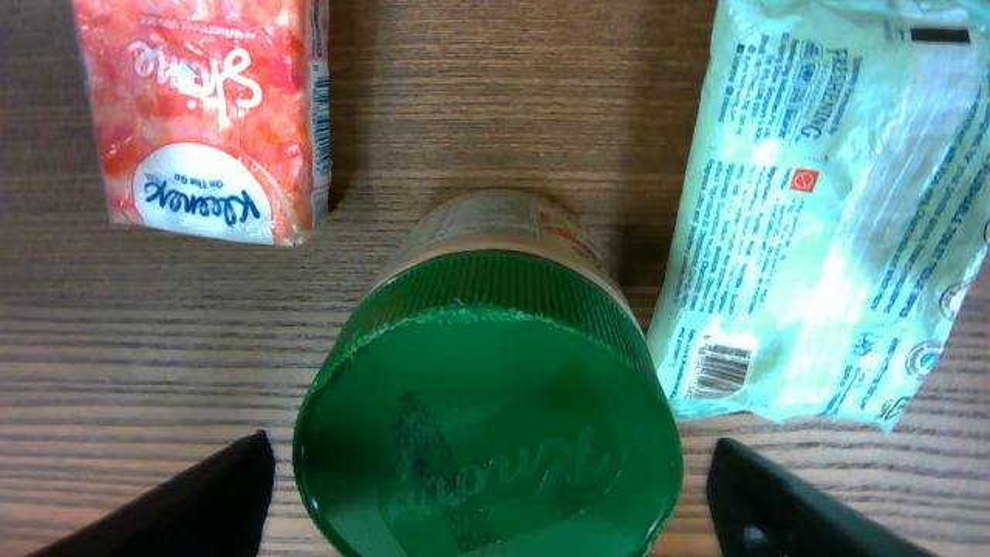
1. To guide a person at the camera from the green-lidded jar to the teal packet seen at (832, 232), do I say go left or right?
Right.
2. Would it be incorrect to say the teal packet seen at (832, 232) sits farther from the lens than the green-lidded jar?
No.
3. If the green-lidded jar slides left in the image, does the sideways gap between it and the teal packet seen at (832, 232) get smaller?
No.
